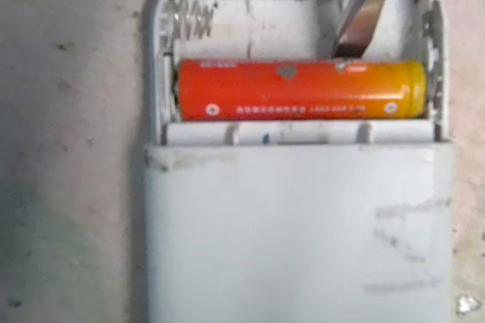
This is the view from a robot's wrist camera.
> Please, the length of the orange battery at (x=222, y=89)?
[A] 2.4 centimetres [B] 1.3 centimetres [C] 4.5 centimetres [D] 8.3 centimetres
C
